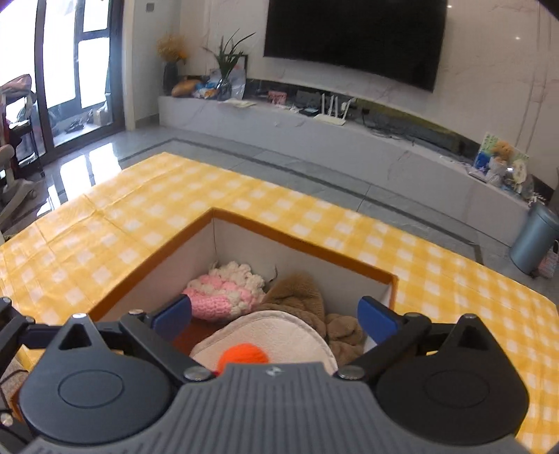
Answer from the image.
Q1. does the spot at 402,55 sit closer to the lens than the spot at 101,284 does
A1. No.

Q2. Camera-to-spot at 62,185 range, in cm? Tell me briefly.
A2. Depth: 133.9cm.

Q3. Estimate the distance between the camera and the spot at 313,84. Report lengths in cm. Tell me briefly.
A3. Roughly 167.9cm from the viewpoint.

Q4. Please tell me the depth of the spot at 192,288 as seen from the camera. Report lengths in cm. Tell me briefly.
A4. It's about 28.2cm away.

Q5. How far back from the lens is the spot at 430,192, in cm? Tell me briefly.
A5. About 142.4cm from the camera.

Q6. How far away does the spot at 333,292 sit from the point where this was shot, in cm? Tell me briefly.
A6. Around 27.3cm.

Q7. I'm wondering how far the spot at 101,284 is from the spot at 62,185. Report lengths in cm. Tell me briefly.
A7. Roughly 165.3cm in a straight line.

